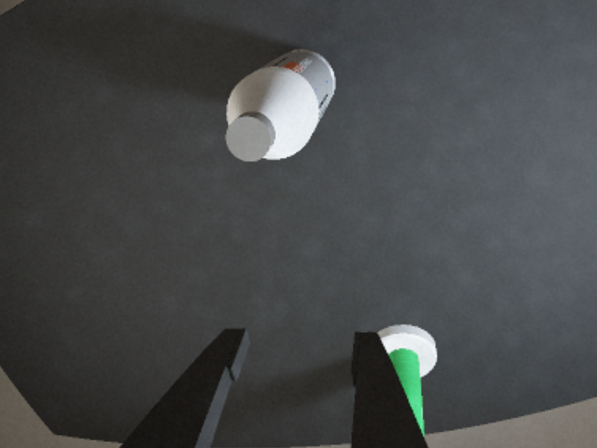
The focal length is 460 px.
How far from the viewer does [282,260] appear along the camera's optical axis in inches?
22.00

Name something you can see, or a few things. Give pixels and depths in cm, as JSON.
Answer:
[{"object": "bottle", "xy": [279, 106], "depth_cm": 30.9}]

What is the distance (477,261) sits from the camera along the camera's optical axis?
1.688ft

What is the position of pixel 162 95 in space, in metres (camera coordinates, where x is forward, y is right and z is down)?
(0.489, -0.155, -0.136)

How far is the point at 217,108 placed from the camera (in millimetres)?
484

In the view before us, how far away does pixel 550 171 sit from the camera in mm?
447

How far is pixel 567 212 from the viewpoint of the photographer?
18.32 inches

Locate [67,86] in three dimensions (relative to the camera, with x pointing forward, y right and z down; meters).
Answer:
(0.506, -0.289, -0.155)

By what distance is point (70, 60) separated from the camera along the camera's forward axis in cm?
49.0

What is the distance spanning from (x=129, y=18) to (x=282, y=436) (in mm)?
654

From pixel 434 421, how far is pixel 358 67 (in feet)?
1.766

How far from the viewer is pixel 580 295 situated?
1.685 feet

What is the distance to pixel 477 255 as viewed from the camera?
51.1 cm
